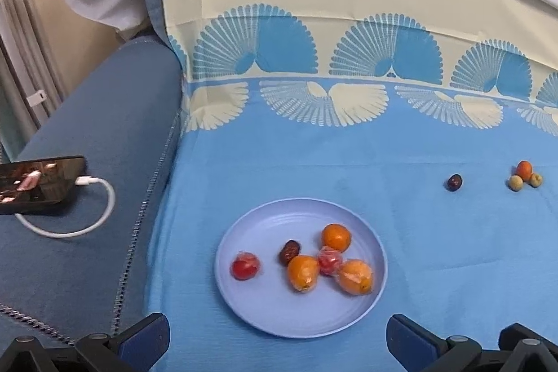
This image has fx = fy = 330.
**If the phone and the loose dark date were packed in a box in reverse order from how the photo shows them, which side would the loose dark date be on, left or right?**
Left

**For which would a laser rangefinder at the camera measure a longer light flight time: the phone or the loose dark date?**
The loose dark date

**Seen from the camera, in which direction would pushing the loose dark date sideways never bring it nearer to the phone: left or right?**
Right

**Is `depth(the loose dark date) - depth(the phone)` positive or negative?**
Positive

